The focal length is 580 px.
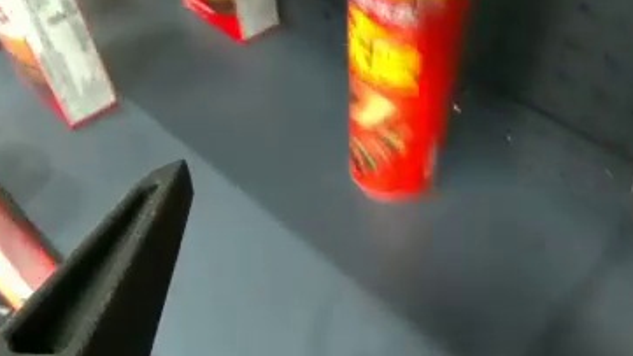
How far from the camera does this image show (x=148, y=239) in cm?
10.0

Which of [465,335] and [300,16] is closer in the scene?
[465,335]

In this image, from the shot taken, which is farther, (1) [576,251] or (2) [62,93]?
(2) [62,93]

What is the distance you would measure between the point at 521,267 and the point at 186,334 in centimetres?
22.3

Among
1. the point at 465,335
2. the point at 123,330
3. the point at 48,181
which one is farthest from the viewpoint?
the point at 48,181

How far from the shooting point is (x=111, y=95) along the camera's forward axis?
1.618 feet

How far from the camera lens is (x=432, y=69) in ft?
1.091

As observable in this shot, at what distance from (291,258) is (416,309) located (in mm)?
92

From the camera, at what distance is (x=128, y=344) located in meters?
0.091

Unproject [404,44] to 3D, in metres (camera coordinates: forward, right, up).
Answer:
(0.318, 0.049, 0.074)

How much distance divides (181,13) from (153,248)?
0.535m

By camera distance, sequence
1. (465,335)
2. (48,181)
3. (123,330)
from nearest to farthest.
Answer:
(123,330)
(465,335)
(48,181)

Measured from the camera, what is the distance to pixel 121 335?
88 millimetres

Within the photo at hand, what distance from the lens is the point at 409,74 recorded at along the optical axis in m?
0.334

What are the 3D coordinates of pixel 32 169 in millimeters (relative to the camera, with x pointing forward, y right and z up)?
(473, -222, 7)

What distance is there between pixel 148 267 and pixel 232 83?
0.439 m

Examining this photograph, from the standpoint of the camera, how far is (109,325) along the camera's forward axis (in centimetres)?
8.4

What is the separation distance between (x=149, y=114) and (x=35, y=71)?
0.292 ft

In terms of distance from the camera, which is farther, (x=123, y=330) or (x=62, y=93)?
(x=62, y=93)

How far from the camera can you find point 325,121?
48.5 centimetres

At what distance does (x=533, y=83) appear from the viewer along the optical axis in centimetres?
39.6

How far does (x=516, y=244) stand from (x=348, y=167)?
5.53 inches

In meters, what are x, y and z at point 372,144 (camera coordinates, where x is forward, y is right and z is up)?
(0.391, 0.039, 0.023)
